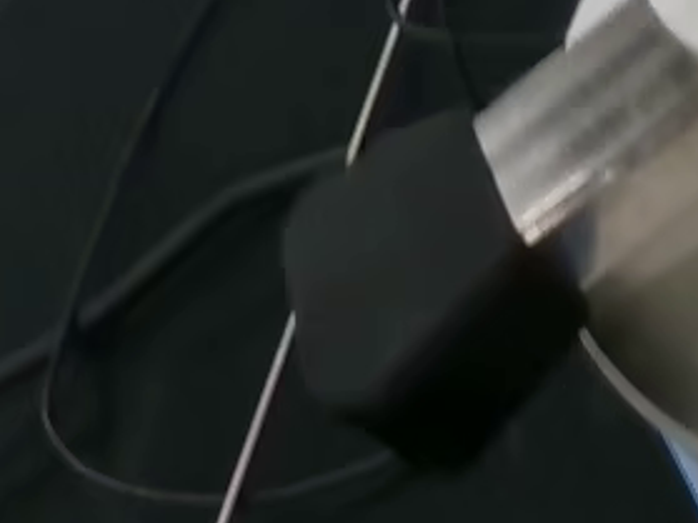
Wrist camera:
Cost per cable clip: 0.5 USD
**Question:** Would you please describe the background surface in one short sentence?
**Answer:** The background is a very dark, nearly black surface.

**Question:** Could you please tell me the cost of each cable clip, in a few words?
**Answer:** 0.5 USD per clip

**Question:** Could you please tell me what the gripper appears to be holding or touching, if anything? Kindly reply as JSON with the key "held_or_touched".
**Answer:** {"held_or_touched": "a black block-like object"}

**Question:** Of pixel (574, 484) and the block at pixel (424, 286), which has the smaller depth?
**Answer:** block at pixel (424, 286)

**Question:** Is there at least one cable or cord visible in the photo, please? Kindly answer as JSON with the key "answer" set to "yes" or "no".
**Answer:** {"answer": "yes"}

